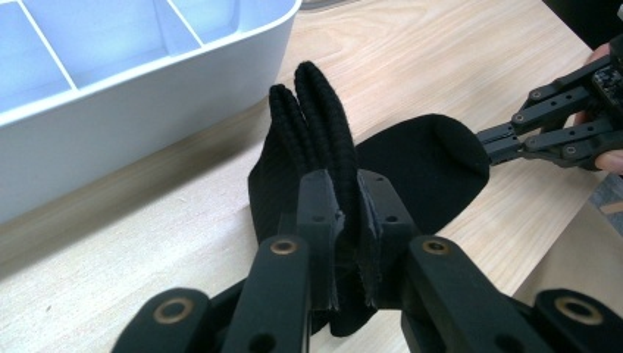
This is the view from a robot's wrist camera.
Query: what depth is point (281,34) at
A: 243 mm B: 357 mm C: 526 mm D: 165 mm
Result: D: 165 mm
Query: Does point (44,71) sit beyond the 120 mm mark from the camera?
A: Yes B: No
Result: A: Yes
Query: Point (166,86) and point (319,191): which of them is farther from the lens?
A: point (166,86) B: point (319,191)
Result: A: point (166,86)
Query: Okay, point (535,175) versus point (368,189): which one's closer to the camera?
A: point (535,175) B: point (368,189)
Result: B: point (368,189)
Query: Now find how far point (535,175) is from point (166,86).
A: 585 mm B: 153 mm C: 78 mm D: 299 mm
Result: D: 299 mm
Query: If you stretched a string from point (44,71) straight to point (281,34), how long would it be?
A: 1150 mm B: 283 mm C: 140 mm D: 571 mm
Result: C: 140 mm
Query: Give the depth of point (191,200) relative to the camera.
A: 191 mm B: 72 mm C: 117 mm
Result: A: 191 mm
